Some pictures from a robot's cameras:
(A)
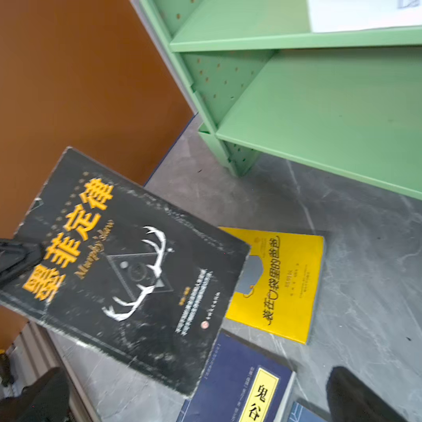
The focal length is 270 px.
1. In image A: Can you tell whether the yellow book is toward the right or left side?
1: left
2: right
2
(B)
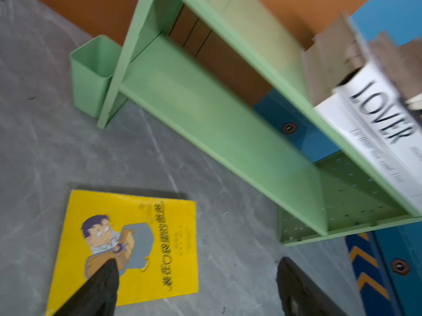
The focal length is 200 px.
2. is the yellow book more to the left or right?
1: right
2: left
2
